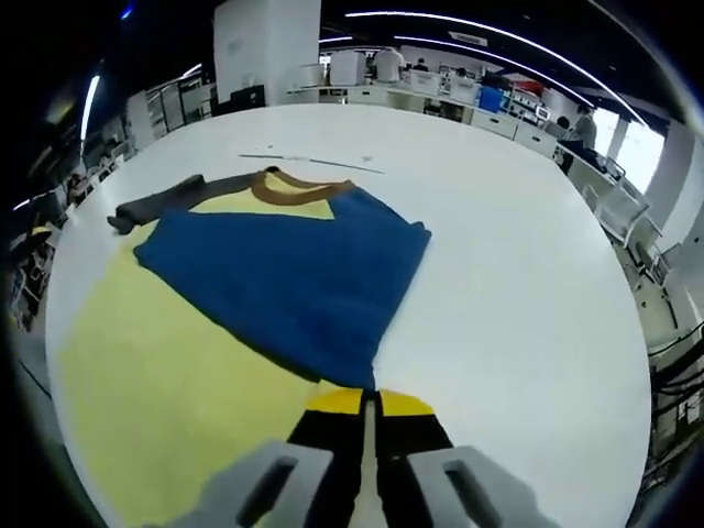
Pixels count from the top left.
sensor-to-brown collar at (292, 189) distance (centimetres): 24
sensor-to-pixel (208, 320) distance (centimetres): 13
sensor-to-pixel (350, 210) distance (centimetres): 21
